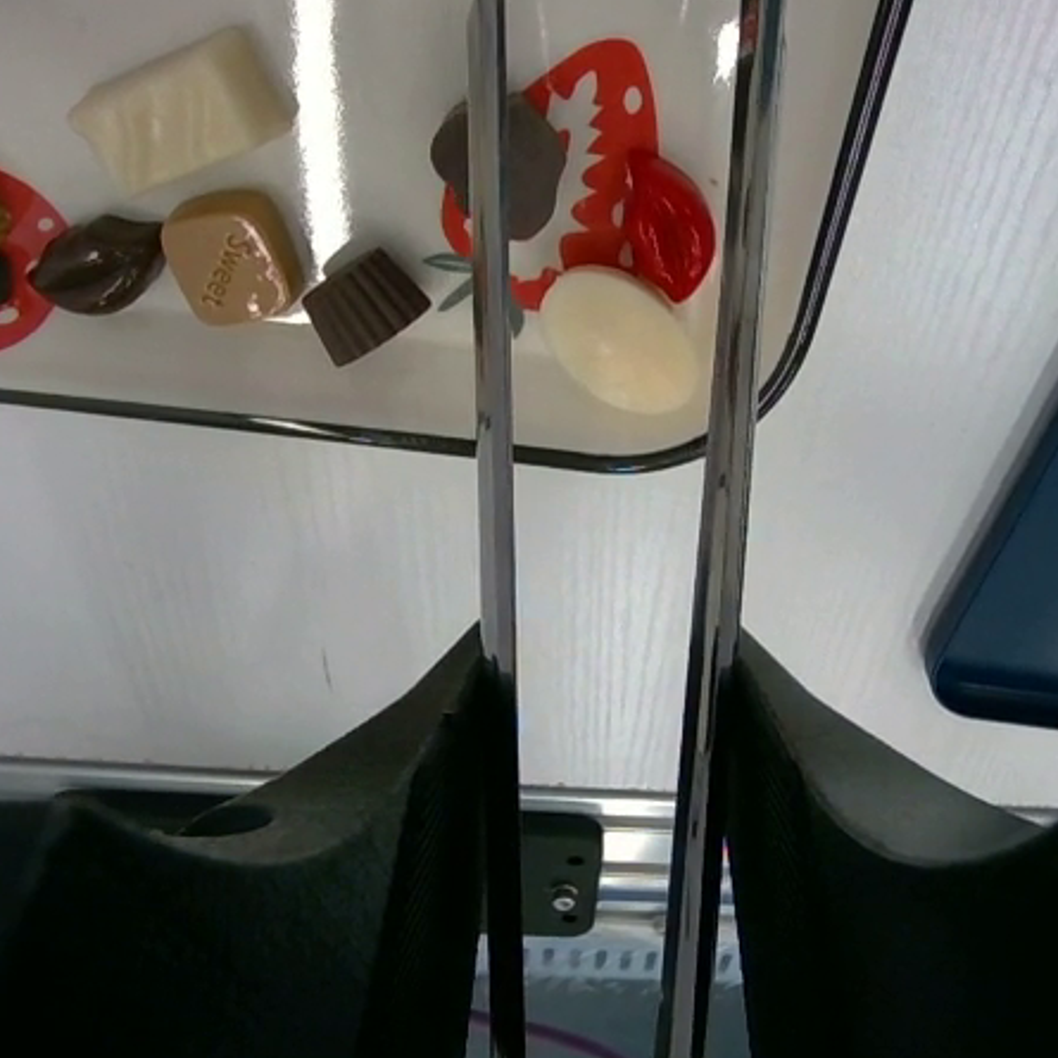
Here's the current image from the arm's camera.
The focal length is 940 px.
Ignore everything else; how wide is the pale oval chocolate located at (621, 341)? A rough figure will do. Don't use digits.
three centimetres
real length of the pale oval chocolate located at (621, 341)? A rough figure will do. Don't use digits.
four centimetres
please estimate depth for the pale rectangular tray located at (224, 364)
A rough figure will do. Don't use digits.
twenty-two centimetres
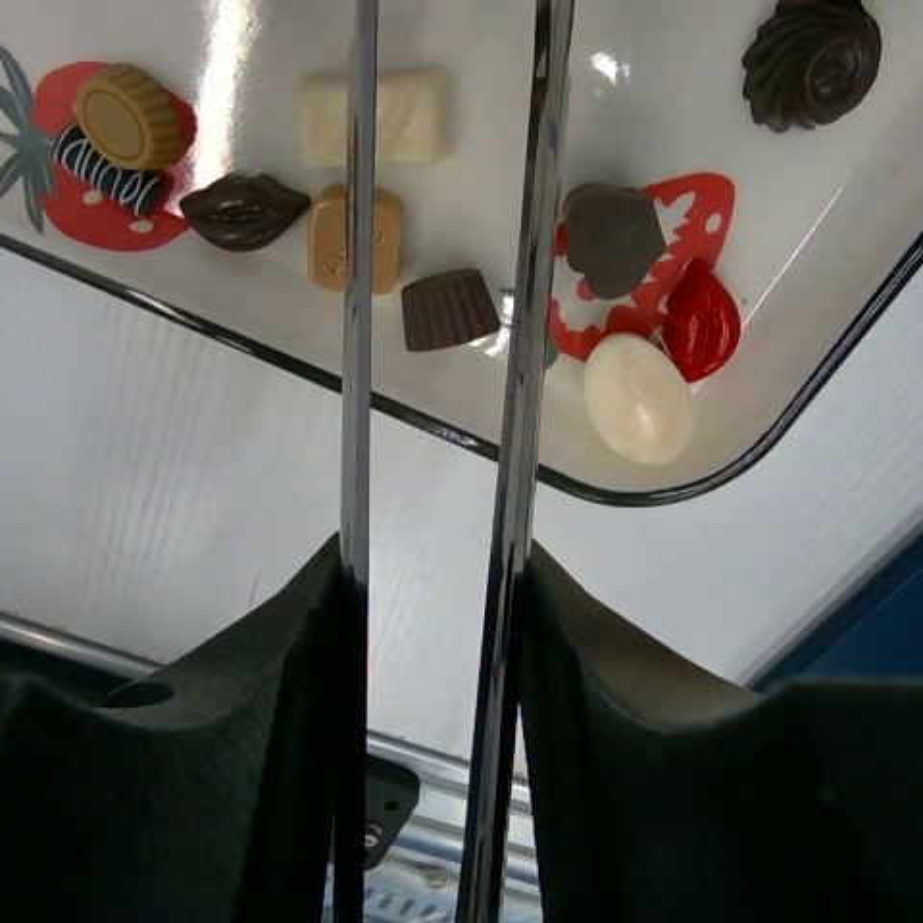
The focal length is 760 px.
please estimate depth for the chocolate located at (450, 310)
A rough figure will do. Don't use digits.
twenty centimetres
